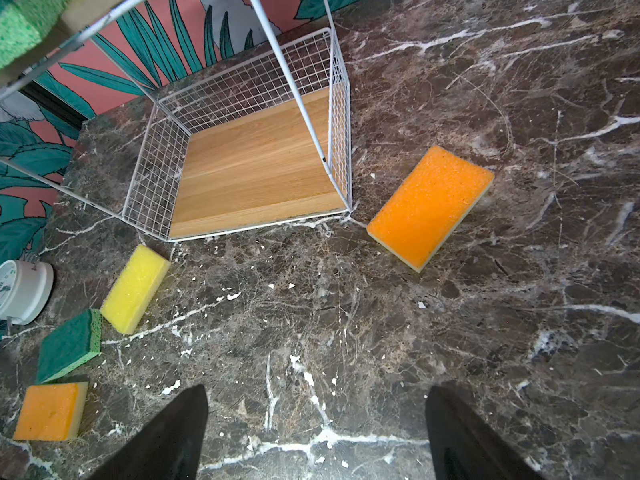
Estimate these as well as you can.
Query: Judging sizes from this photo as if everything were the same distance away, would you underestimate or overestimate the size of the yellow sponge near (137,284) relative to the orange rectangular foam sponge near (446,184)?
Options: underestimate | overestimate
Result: underestimate
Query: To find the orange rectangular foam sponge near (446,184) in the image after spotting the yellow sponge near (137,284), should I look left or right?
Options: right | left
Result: right
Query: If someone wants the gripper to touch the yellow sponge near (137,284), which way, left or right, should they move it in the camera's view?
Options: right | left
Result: left
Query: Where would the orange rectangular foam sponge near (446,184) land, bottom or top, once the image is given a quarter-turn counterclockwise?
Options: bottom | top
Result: top
